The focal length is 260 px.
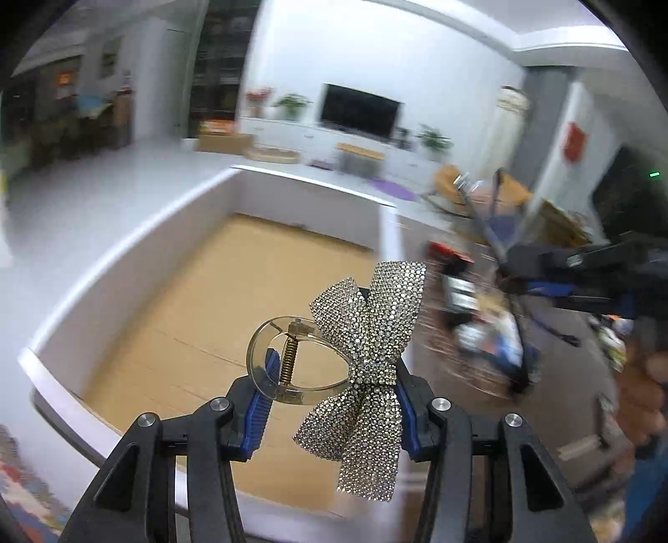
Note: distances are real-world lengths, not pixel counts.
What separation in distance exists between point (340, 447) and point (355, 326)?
5.3 centimetres

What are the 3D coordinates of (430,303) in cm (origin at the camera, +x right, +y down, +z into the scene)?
(17.8, 2.9, 42.2)

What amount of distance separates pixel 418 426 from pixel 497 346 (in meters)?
0.364

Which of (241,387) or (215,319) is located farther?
(215,319)

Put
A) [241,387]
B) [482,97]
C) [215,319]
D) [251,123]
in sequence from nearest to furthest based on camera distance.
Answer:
1. [241,387]
2. [215,319]
3. [482,97]
4. [251,123]

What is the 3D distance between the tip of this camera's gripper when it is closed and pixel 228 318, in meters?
0.208

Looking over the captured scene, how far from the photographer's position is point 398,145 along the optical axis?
8.078 feet

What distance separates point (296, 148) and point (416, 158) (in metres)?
1.380

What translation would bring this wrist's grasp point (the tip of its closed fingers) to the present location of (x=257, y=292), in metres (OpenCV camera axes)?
(-0.095, -0.027, 0.214)

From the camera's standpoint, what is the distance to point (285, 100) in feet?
7.803

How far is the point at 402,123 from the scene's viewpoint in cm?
229.2

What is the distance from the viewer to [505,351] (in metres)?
0.332

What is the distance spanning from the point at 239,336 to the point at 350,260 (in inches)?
9.31

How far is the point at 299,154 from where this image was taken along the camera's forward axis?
273.5 centimetres

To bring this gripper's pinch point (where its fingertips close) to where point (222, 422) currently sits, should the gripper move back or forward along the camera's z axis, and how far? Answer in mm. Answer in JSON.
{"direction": "back", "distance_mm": 58}

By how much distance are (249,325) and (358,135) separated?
2.790m

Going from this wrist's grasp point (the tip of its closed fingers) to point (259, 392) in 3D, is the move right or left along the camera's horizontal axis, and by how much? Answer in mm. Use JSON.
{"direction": "left", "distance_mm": 26}

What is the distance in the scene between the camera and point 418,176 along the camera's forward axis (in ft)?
8.377

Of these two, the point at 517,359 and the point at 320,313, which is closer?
the point at 320,313

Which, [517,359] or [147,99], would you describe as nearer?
[517,359]

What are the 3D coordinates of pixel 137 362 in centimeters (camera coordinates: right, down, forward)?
(-20.9, 8.4, 21.9)

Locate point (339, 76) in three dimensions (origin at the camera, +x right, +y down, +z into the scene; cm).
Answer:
(12.9, -224.7, 209.0)

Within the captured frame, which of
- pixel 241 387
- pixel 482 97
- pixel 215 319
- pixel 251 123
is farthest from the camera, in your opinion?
pixel 251 123

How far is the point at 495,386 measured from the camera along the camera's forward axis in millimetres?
312

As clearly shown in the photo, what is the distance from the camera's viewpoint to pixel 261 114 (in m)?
2.521

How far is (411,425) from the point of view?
7.4 centimetres

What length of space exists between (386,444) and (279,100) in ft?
10.625
